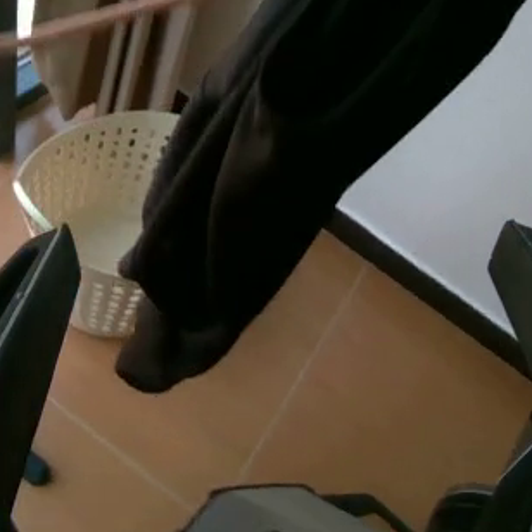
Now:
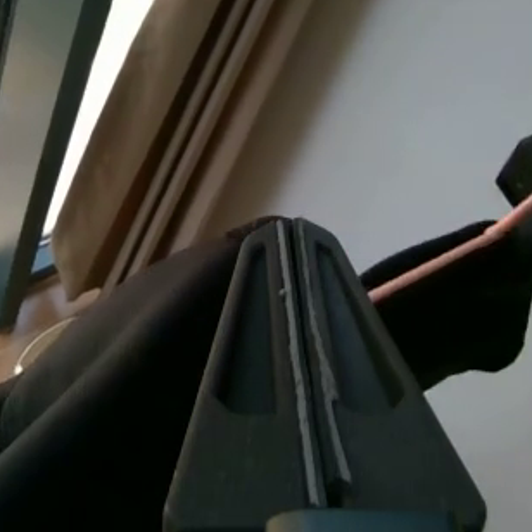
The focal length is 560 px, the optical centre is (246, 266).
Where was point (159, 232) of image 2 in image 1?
[146, 26]
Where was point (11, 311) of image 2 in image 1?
[6, 137]
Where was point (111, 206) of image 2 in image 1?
[87, 0]
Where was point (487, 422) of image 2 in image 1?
[515, 196]
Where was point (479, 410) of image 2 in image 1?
[507, 185]
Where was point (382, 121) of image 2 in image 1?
out of view
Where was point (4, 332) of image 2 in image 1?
[5, 160]
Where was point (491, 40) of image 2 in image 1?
out of view
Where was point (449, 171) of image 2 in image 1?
out of view
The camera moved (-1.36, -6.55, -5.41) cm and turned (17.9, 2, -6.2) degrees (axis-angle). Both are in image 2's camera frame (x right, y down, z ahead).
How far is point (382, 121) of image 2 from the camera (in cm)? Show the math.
In image 1: out of view, so can't triangulate
Depth by eye ≈ 118.6 cm
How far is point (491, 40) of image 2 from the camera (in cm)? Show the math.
In image 1: out of view, so can't triangulate
Depth by eye ≈ 103.0 cm
